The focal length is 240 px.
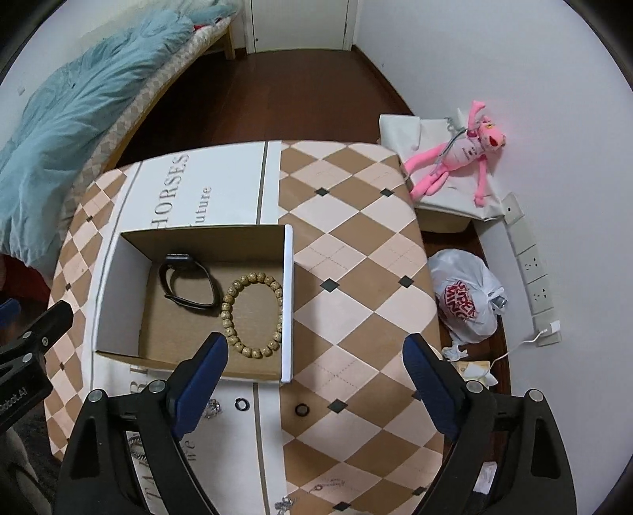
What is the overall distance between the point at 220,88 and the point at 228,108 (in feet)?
1.12

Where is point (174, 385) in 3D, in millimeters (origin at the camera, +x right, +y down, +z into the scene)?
(-49, 41, 68)

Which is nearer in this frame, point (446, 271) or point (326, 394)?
point (326, 394)

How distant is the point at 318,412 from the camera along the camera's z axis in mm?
198

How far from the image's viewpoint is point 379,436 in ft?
0.62

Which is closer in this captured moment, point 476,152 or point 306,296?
point 306,296

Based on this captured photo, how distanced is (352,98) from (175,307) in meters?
1.42

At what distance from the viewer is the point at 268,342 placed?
21.9 cm

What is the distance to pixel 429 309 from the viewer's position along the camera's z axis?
0.24 metres

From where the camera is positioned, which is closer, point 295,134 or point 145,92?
point 145,92

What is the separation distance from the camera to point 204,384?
0.266 ft

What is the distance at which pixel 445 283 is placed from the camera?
596 mm

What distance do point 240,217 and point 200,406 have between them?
9.13 inches

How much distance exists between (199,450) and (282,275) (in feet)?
0.68

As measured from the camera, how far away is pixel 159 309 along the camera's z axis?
0.736ft

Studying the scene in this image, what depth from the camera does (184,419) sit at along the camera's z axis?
6.2 cm

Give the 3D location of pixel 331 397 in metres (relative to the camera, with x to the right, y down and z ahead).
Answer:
(0.016, 0.119, 0.204)
